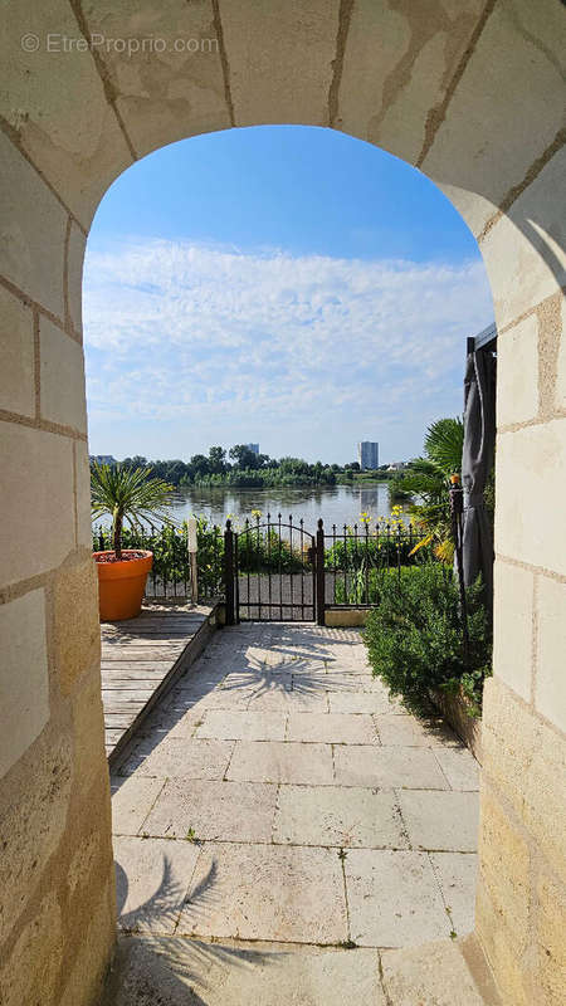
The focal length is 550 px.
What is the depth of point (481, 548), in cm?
281.6
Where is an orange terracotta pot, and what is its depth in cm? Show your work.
Pixel: (122, 584)
Edges: (111, 620), (135, 548)
Size in the image = √((135 - 111)² + (620 - 548)²) = 76 px
Actual size ≈ 51.9 cm
Distance = focal length · actual size / size in the image = 550 · 51.9 / 76 = 375.6 cm
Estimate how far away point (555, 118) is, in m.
1.09
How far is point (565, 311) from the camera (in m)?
1.10
